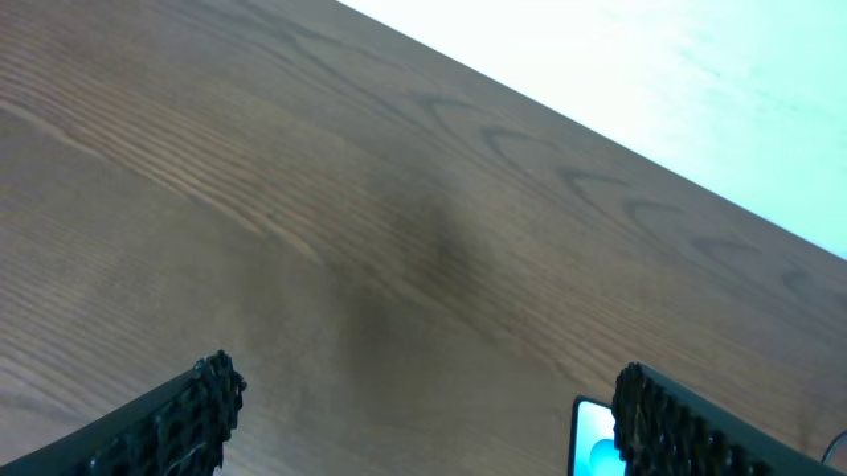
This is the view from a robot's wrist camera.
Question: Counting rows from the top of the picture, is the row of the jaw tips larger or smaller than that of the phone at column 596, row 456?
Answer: Smaller

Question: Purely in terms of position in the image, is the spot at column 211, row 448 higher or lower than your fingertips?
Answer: Lower

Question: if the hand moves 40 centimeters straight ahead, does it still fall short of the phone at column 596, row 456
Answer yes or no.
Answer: No

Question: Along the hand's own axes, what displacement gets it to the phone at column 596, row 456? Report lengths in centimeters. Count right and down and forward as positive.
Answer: [15, 27, 19]

